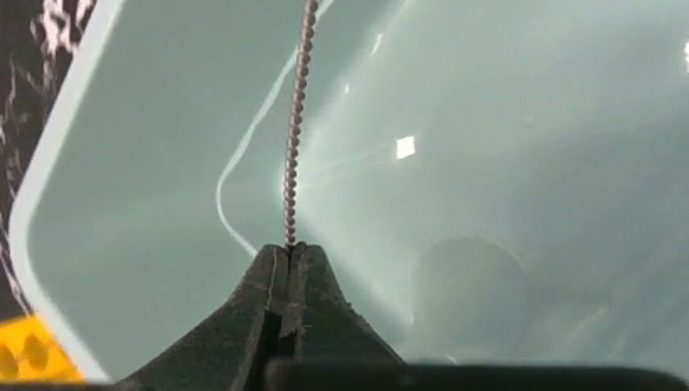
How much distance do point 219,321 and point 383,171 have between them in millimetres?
256

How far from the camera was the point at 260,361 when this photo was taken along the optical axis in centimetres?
8.6

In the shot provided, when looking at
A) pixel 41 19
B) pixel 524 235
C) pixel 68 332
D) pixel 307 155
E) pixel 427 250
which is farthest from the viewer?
pixel 41 19

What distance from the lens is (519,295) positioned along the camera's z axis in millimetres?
327

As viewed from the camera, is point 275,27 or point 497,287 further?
point 497,287

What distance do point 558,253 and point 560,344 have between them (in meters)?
0.040

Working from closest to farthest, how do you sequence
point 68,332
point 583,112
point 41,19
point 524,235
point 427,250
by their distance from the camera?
point 68,332 < point 583,112 < point 524,235 < point 427,250 < point 41,19

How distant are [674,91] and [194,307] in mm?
211

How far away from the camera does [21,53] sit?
1.612 ft

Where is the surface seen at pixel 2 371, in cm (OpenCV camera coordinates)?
(-19.2, 9.9, 40.6)

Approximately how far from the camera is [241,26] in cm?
27.5

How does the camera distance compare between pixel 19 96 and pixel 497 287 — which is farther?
pixel 19 96

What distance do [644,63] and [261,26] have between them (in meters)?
0.149

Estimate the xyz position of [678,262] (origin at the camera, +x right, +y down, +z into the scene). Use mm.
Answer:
(130, 26, 287)

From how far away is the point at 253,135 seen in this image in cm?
33.7

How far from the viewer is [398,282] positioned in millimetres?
361

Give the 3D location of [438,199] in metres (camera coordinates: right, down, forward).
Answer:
(0.044, 0.002, 0.341)

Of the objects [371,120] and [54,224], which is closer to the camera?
[54,224]

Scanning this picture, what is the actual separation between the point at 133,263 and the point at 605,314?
197 millimetres

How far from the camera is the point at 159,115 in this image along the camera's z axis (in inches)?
11.12

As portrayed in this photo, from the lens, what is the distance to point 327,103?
0.359m

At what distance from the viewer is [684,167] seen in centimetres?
28.2

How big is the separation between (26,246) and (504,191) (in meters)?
0.199
